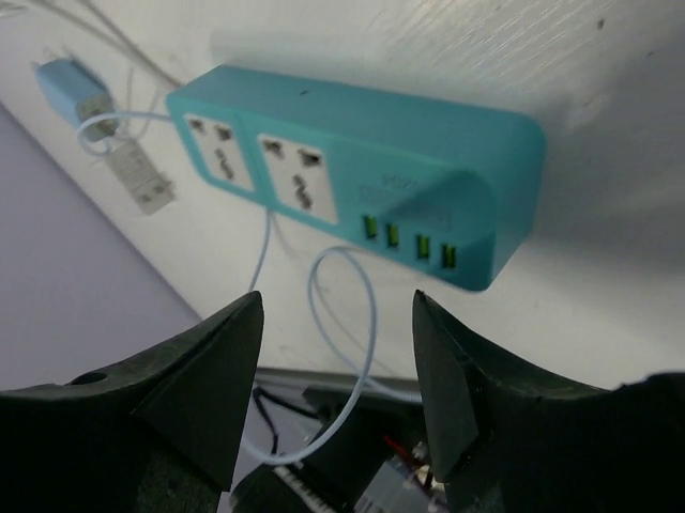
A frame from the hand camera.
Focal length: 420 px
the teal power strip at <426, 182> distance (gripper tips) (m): 0.056
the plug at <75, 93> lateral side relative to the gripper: left
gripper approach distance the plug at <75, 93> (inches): 7.5
